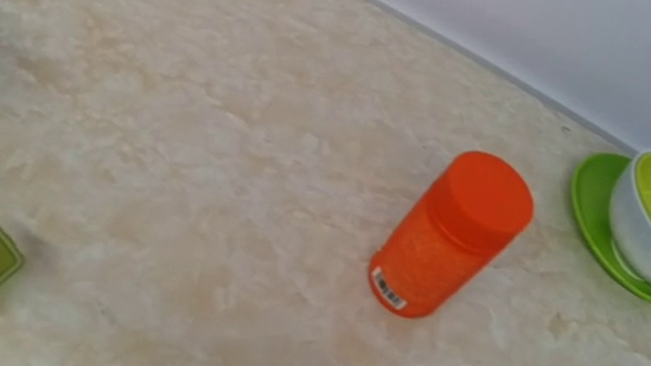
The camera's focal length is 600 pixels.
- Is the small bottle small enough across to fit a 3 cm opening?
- nope
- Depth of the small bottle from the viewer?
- 28.8 cm
